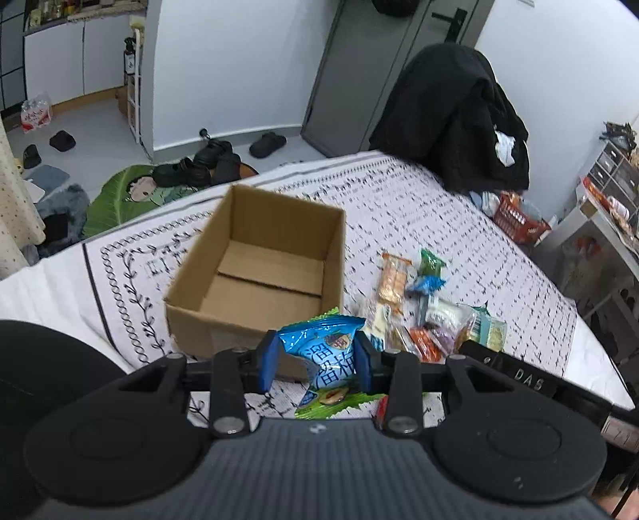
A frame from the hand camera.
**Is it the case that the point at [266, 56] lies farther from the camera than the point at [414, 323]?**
Yes.

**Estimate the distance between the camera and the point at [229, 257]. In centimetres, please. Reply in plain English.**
Roughly 39.5cm.

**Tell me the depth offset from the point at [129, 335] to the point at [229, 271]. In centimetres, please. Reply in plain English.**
Looks like 9.4cm.

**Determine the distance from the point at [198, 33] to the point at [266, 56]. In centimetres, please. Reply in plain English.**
About 38.5cm, straight-line.

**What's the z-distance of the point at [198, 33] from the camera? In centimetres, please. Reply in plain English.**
Estimated at 87.8cm.

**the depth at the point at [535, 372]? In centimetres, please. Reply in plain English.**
The depth is 13.1cm.

